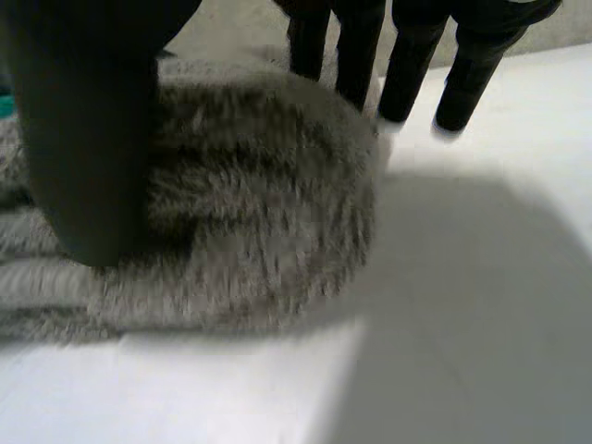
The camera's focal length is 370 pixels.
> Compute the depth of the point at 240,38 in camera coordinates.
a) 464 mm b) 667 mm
b) 667 mm
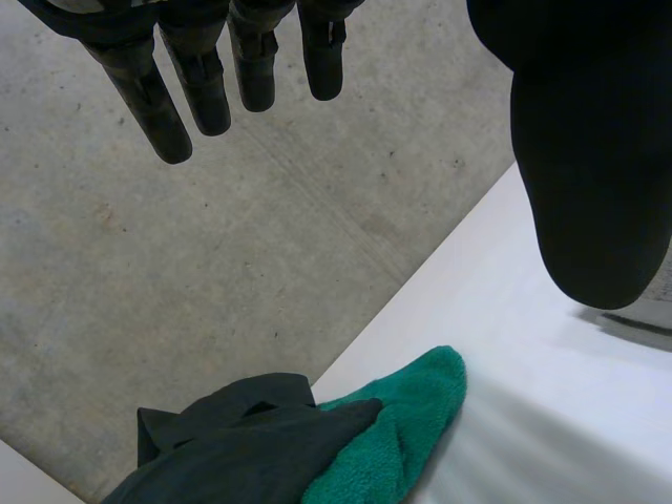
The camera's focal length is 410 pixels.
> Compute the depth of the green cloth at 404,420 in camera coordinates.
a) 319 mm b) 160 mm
a) 319 mm
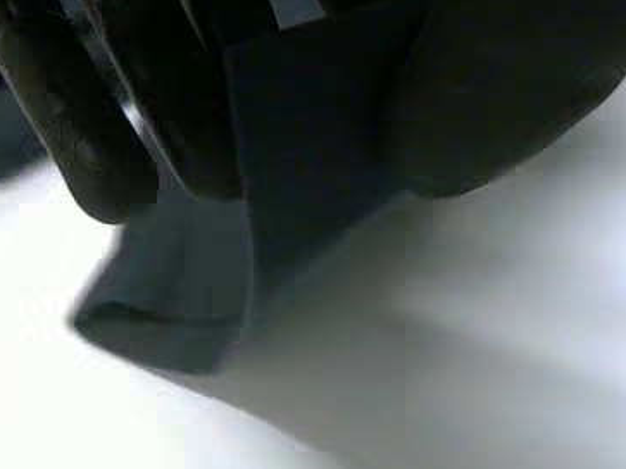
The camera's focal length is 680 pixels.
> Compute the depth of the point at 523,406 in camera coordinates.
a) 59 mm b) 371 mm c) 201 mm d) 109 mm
c) 201 mm
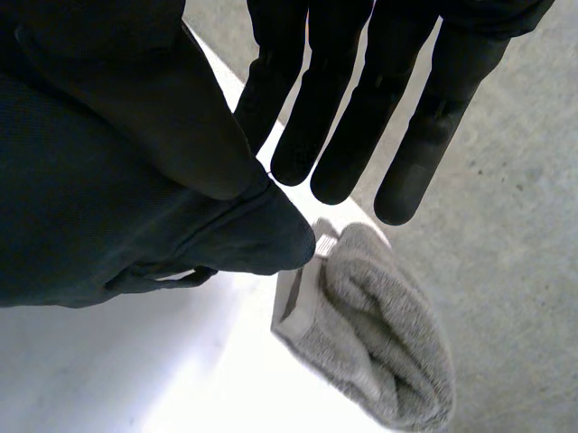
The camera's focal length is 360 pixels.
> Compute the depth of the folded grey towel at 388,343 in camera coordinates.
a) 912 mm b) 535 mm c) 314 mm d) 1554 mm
c) 314 mm
